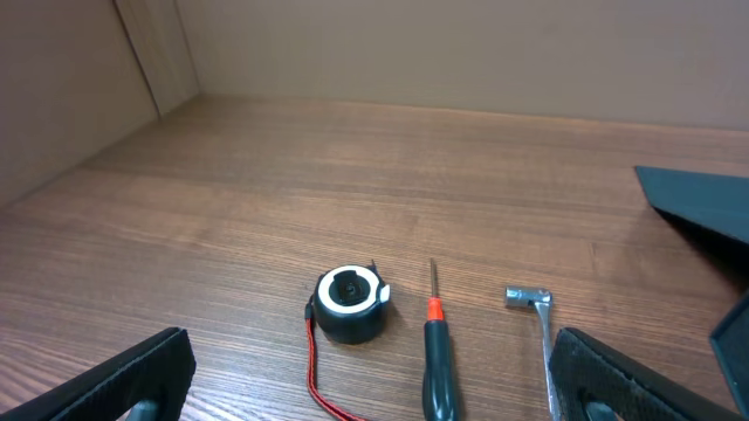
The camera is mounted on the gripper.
Question: Where does the screwdriver at (437, 363) lie vertically with respect to the gripper's line of approach, according to the wrist camera (cm)?
Answer: Down by 12.1 cm.

Question: Lateral offset, tool tip to the round black tape reel at (349, 301) (cm)?
Answer: Left by 1.9 cm.

Question: Could you work out how far sideways the hand has to go to line up with the screwdriver at (437, 363) (cm)?
Answer: Right by 3.9 cm.

Question: What's the approach-axis offset to the round black tape reel at (349, 301) from the fingertips (cm)?
Answer: 14.1 cm.

Question: What's the distance from my viewpoint to the screwdriver at (437, 363) (cm)?
Answer: 24.2 cm.

